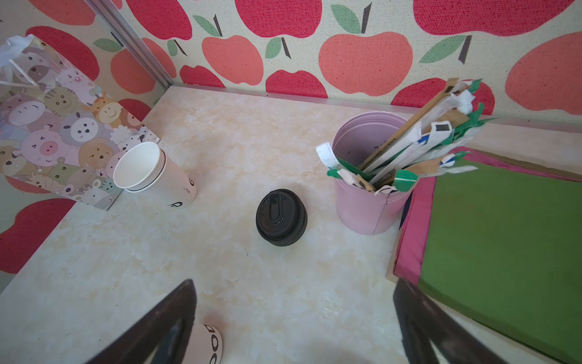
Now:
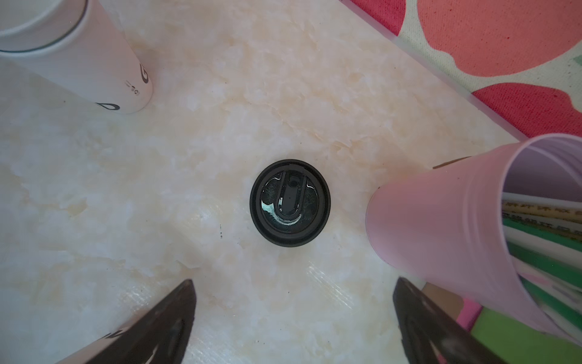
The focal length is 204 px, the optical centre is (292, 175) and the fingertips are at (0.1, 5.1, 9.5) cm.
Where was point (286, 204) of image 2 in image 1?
[273, 214]
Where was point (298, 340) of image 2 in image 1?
[312, 309]
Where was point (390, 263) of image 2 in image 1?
[363, 233]
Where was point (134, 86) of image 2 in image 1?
[187, 188]
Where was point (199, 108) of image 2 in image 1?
[222, 188]
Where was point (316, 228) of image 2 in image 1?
[296, 221]
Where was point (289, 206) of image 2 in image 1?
[275, 215]
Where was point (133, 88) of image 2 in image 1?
[187, 190]
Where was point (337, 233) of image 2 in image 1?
[320, 226]
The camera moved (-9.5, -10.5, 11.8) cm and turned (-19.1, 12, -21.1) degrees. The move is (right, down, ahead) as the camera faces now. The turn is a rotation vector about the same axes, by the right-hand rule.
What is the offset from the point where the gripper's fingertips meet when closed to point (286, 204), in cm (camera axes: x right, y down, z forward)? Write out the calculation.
Match in image 1: (273, 214)
Lens distortion: small
With the camera's turn undone = (273, 214) rotated by (19.1, -12, 21.1) degrees = (228, 129)
Disparity in y = 129 - 204 = -75 px
Pixels from centre = 129 - 175 = -46 px
Depth = (focal length * move down - pixels from centre * move ahead) / disparity = (204 * (-10.5) - (-46) * 11.8) / (-75) = (-2142 - (-542.8)) / (-75) = -1599.2 / (-75) = 21.3 cm
Right of the camera ~ -0.7 cm
Down from the camera ~ 2.8 cm
From the fingertips = (right, down, depth) - fingertips = (-0.7, 2.8, 21.3) - (0.1, 5.1, 9.5) = (-0.8, -2.3, 11.8) cm
Between the fingers? no
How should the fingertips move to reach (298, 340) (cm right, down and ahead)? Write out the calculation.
Match in image 1: (312, 309)
Lens distortion: small
With the camera's turn undone = (312, 309) rotated by (19.1, -12, 21.1) degrees = (238, 221)
Disparity in y = 221 - 340 = -119 px
Pixels from centre = 221 - 175 = 46 px
Depth = (focal length * move down - pixels from centre * move ahead) / disparity = (204 * (-10.5) - 46 * 11.8) / (-119) = (-2142 - 542.8) / (-119) = -2684.8 / (-119) = 22.6 cm
Right of the camera ~ 0.7 cm
Down from the camera ~ 17.2 cm
From the fingertips = (right, down, depth) - fingertips = (0.7, 17.2, 22.6) - (0.1, 5.1, 9.5) = (0.6, 12.1, 13.1) cm
Between the fingers? no
